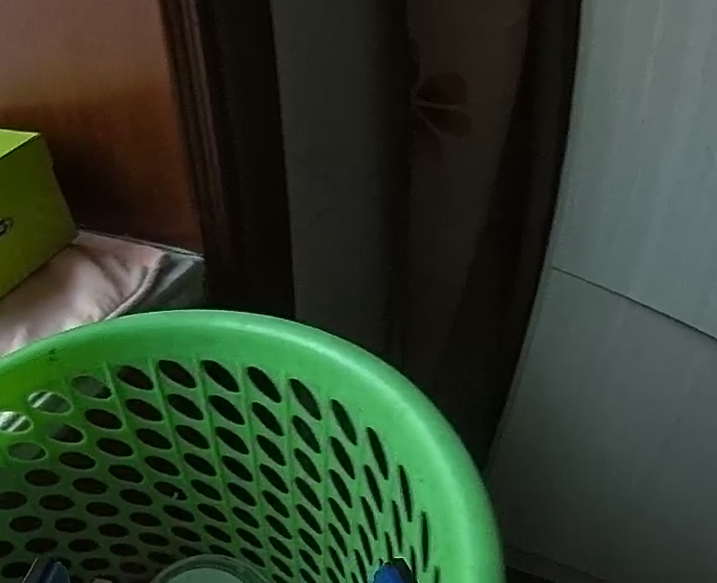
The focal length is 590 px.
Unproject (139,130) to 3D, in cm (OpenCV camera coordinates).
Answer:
(-13.3, -10.8, 35.4)

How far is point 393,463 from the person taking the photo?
22.3 cm

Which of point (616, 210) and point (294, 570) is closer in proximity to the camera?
point (294, 570)

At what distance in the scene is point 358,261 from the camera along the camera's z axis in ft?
2.083

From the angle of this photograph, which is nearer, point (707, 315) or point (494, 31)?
point (707, 315)

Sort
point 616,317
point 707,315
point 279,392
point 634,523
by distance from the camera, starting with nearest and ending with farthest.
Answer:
point 279,392, point 707,315, point 616,317, point 634,523

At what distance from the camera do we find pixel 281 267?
18.40 inches

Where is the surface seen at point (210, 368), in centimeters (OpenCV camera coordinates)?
(-7.1, 3.7, 27.8)

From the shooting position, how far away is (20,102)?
381mm

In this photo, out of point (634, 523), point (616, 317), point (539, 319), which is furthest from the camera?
point (634, 523)

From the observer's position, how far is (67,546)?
0.948 ft

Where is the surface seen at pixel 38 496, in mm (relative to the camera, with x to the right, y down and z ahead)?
(-170, 107, 270)

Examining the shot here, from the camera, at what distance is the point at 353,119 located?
538mm

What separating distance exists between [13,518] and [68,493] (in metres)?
0.035

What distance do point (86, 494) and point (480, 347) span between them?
564 millimetres

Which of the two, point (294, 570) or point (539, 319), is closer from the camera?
point (294, 570)

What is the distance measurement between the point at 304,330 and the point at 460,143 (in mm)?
409

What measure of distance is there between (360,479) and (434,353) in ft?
1.798

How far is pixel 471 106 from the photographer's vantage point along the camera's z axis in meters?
0.579

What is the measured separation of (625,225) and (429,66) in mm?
243

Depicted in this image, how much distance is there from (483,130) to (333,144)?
6.93 inches

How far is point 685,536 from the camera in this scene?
0.603m

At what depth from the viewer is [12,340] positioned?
317 mm
